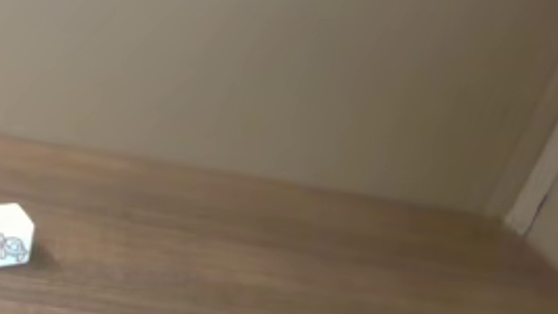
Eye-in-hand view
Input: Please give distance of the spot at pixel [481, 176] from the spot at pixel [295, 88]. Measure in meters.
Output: 0.244 m
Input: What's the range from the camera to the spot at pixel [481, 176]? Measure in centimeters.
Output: 76.4 cm
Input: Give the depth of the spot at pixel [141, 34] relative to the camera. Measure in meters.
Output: 0.593 m
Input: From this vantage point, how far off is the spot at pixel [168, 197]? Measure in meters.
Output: 0.578 m
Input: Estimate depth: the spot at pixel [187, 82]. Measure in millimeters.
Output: 623 mm
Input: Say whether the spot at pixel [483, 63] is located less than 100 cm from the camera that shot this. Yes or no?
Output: yes
